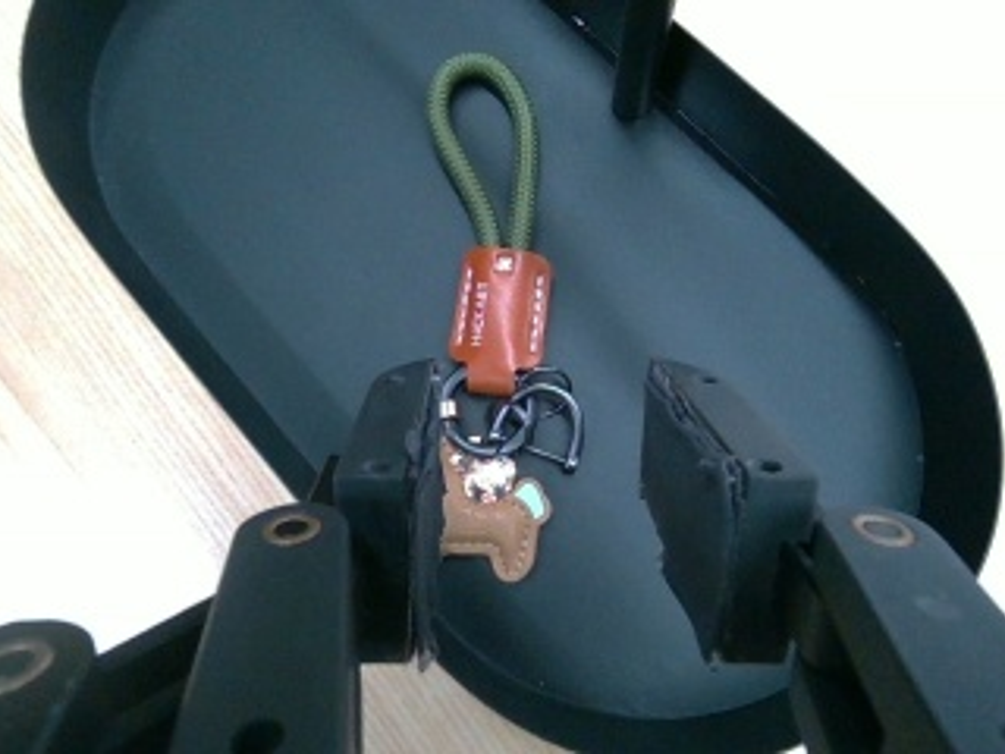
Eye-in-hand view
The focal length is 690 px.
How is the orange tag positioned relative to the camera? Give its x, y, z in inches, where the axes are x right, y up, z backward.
(0.1, 0.5, -7.5)

